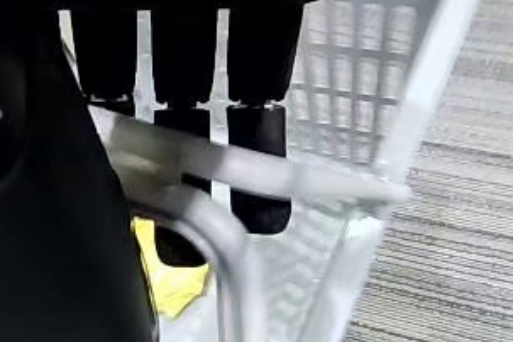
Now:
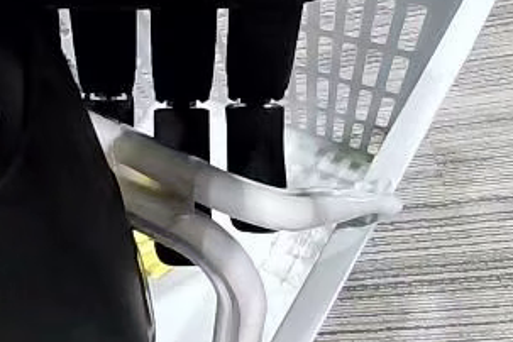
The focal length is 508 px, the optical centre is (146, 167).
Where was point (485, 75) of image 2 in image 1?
out of view
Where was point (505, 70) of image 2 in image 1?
out of view
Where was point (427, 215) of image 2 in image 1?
out of view
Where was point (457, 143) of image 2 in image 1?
out of view
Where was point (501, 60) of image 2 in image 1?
out of view
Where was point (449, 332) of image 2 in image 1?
out of view
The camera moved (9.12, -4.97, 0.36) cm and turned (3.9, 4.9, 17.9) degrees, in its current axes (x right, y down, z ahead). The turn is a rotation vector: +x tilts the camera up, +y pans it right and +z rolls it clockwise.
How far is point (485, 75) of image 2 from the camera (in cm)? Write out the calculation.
Same point in image 1: out of view, so can't triangulate
Depth by eye ≈ 64.9 cm
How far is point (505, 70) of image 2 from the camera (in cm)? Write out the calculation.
Same point in image 1: out of view, so can't triangulate
Depth by eye ≈ 64.4 cm
